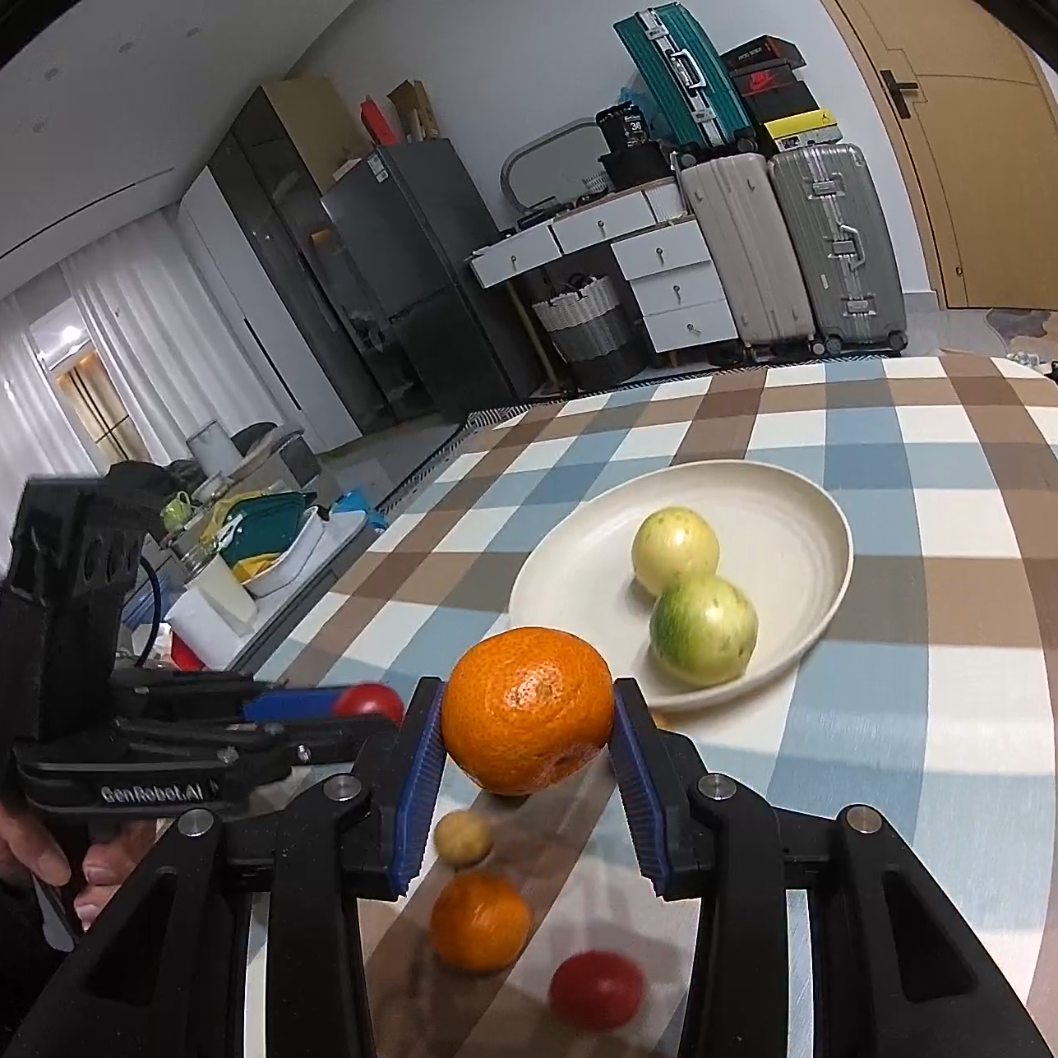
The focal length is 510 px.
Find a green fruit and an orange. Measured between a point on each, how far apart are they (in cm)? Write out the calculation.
Green fruit: at (701, 621), depth ≈ 19.6 cm
Orange: at (528, 699), depth ≈ 10.1 cm
Offset across the image ≈ 7.1 cm
Depth offset = 19.6 − 10.1 = 9.5 cm
Straight-line distance = √(offset across the image² + depth offset²) = √(7.1² + 9.5²) = 11.9 cm
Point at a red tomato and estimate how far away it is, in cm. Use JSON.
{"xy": [596, 988], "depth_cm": 11.8}
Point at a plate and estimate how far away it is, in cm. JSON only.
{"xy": [788, 551], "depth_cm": 26.1}
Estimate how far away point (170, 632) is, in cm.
72.2
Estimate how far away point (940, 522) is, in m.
0.223
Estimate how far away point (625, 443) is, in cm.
46.9
